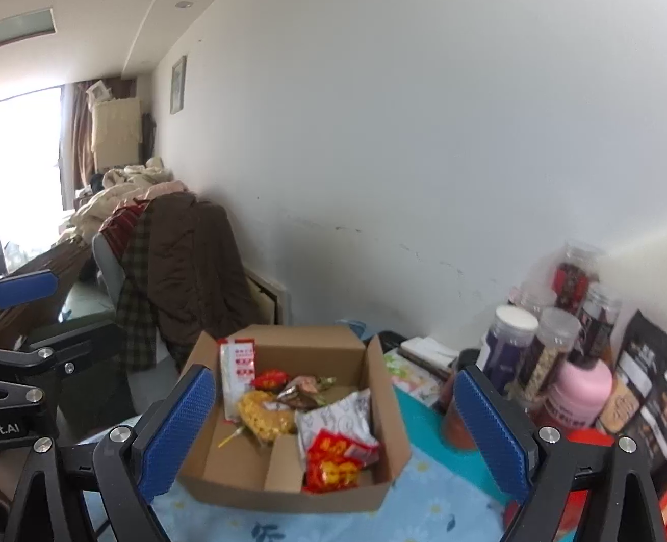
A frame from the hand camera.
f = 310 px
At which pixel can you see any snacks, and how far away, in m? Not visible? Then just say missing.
(x=337, y=460), 0.320 m

